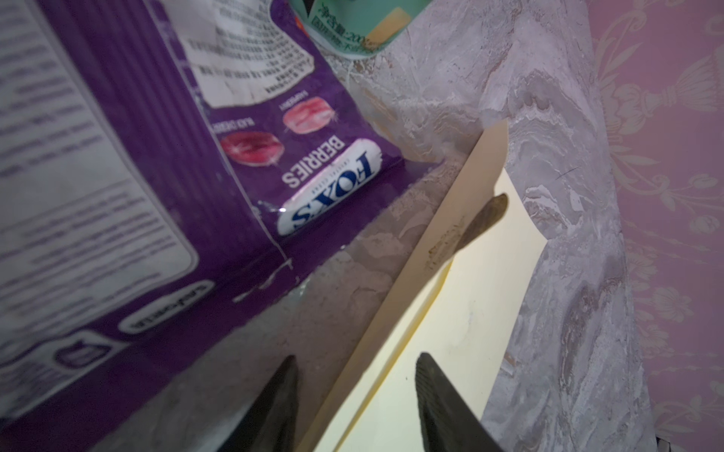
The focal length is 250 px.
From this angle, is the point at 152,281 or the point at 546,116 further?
the point at 546,116

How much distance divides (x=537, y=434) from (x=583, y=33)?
412mm

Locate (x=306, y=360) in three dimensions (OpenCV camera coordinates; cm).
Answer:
(-2.2, 5.4, 10.6)

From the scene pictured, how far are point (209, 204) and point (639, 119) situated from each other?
21.07 inches

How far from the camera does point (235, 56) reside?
0.231ft

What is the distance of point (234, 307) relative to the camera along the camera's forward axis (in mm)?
71

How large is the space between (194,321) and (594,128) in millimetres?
437

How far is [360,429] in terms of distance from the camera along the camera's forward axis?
0.365ft

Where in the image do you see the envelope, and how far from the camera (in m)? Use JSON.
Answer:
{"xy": [470, 313], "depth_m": 0.155}

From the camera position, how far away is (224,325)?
0.068m

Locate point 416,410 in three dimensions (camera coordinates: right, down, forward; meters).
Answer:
(0.029, 0.091, 0.130)

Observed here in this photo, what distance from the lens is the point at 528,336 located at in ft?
0.664

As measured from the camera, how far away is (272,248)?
2.91 inches

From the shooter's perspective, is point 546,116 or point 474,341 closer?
point 474,341

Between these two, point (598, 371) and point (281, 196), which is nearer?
point (281, 196)

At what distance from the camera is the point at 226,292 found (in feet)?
0.239

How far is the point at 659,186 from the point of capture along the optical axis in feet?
1.170

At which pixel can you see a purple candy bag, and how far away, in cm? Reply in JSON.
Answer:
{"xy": [157, 156], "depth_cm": 5.3}

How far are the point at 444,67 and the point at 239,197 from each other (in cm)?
16.0
